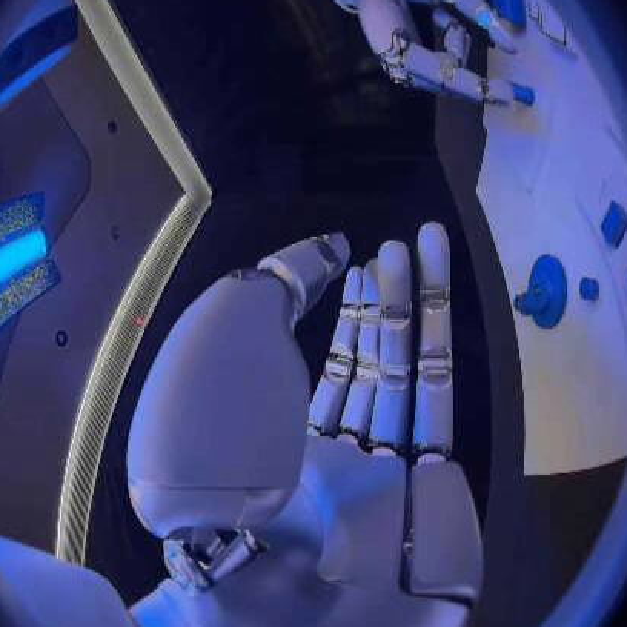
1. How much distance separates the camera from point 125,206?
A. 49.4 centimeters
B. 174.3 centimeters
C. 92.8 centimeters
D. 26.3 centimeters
C.
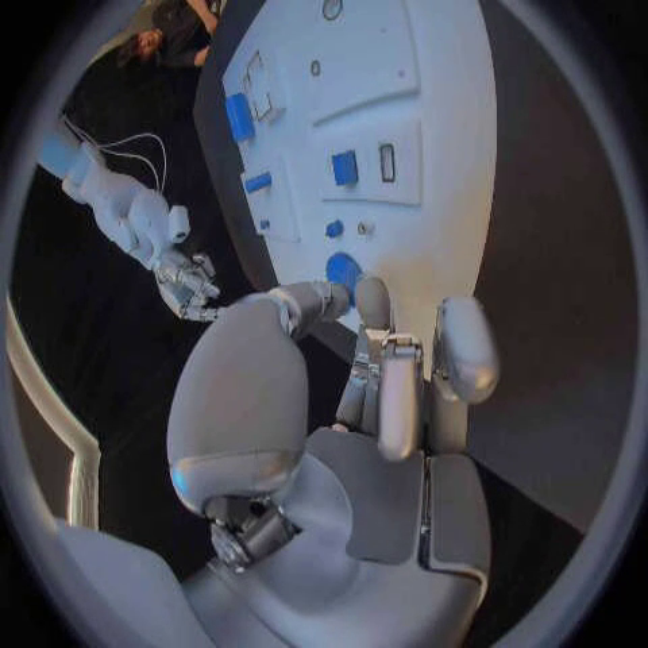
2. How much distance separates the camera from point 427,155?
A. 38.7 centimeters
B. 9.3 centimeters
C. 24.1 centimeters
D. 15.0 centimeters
B.
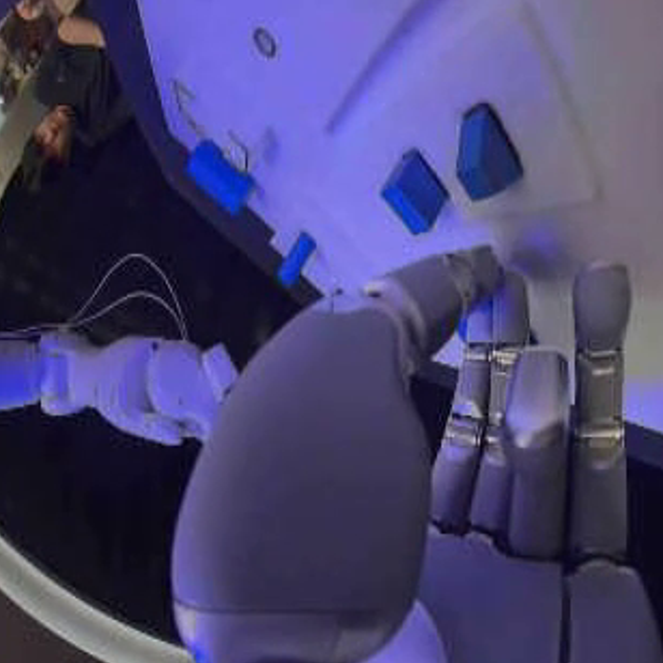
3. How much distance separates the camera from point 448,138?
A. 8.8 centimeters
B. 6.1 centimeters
A.
